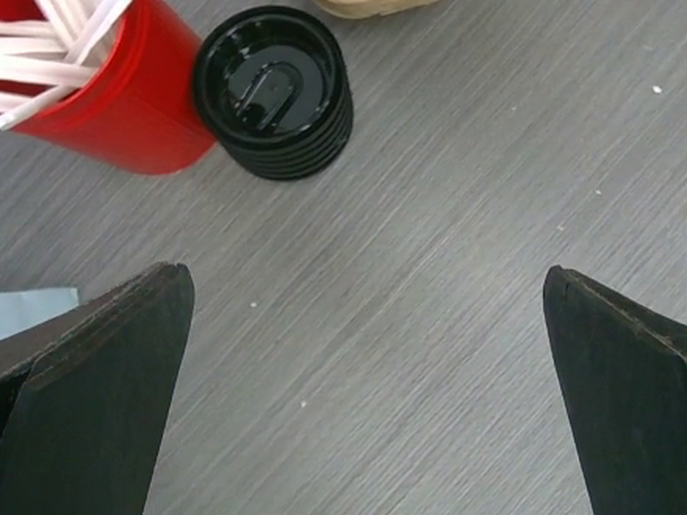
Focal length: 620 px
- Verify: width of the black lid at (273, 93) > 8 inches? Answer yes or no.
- No
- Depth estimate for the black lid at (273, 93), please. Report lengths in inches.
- Approx. 14.3 inches
